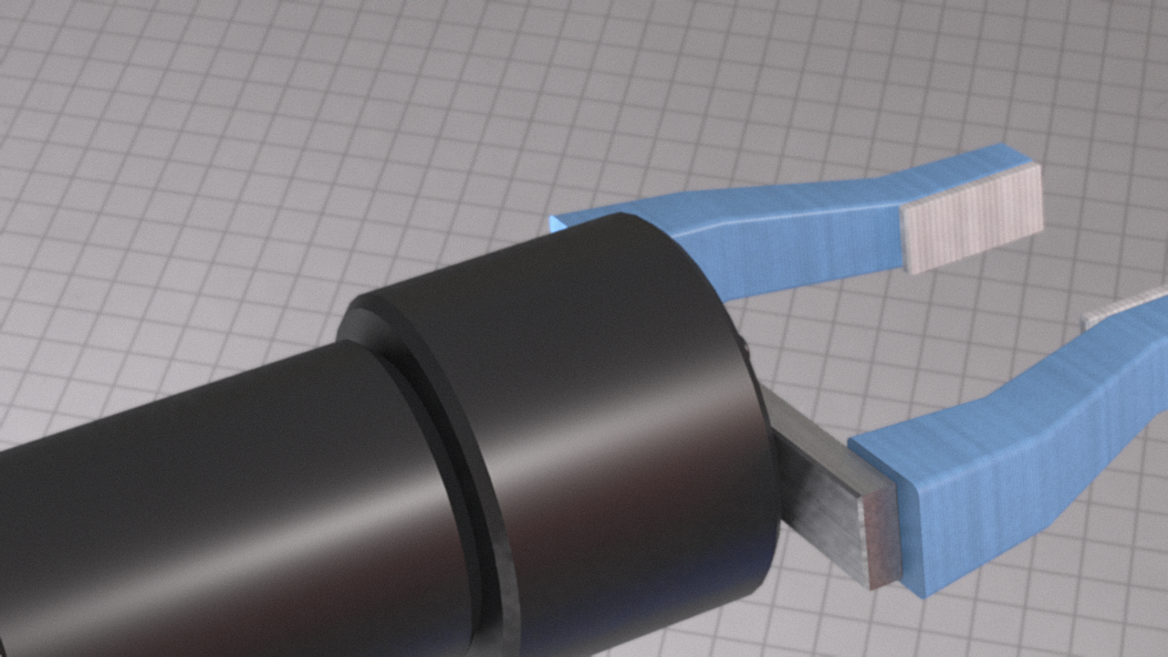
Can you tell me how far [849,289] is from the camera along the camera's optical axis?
3.145 ft

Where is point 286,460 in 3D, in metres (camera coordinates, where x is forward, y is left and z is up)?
(0.374, 0.038, -0.017)

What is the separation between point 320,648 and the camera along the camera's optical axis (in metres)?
0.375

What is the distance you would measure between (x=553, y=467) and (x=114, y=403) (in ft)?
1.866

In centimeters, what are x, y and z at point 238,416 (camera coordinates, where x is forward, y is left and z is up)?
(37.9, 4.5, -1.1)

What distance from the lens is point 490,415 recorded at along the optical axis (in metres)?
0.377

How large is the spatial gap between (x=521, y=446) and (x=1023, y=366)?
57.7cm

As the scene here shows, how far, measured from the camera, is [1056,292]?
0.957 m

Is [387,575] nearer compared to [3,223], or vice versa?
[387,575]

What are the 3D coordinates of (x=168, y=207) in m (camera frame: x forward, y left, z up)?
(0.988, 0.141, 0.041)

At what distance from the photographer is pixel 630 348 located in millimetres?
386

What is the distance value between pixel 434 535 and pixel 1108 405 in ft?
0.308

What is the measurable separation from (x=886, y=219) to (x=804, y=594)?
1.407 ft

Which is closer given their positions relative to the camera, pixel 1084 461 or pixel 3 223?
pixel 1084 461

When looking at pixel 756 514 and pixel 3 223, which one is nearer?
pixel 756 514

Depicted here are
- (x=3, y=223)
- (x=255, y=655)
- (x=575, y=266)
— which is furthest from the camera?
(x=3, y=223)

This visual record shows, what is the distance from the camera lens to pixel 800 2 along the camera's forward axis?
1057 mm

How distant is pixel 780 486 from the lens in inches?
15.56

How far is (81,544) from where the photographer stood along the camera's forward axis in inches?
14.30

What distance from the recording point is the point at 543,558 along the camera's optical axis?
14.93 inches

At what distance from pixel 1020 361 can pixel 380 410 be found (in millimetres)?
580

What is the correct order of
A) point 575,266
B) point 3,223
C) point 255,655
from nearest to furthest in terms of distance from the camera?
1. point 255,655
2. point 575,266
3. point 3,223

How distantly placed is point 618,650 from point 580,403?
486 millimetres
